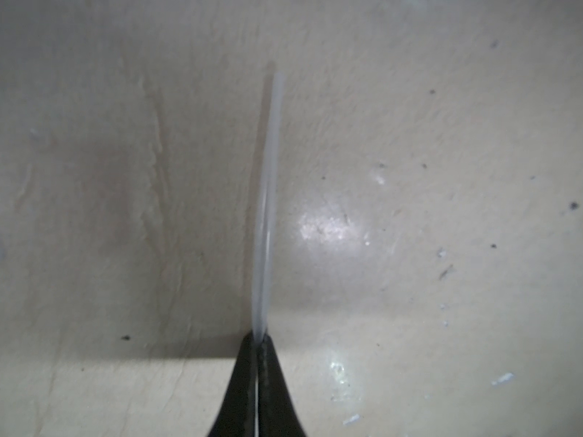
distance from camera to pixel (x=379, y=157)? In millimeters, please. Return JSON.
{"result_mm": 75}
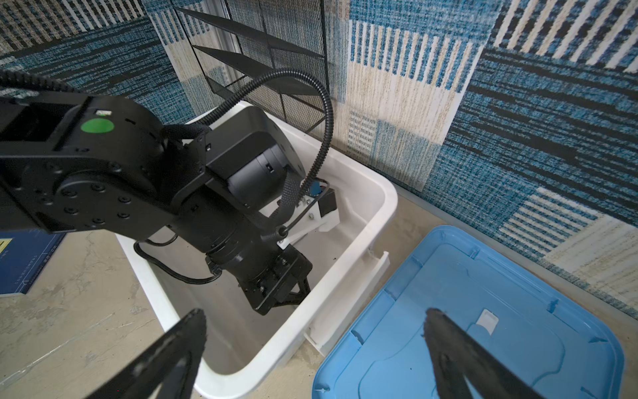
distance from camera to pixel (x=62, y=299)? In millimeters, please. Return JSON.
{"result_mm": 373}
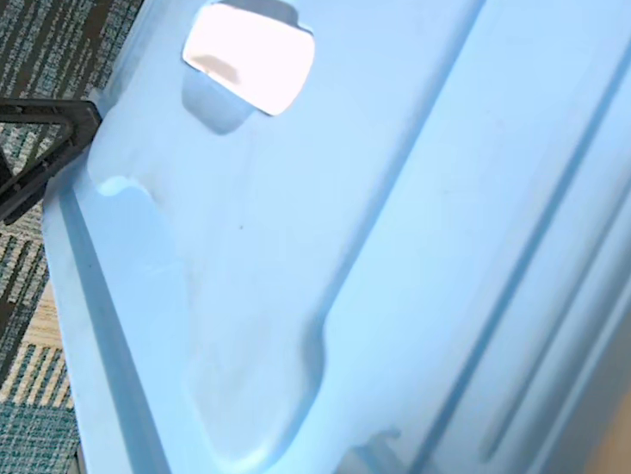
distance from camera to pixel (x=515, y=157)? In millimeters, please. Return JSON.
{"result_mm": 90}
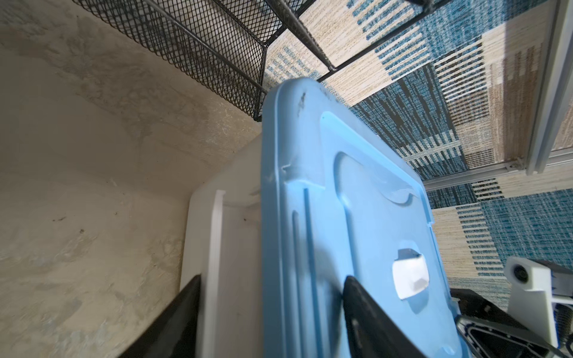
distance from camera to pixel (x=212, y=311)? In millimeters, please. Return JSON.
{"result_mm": 87}
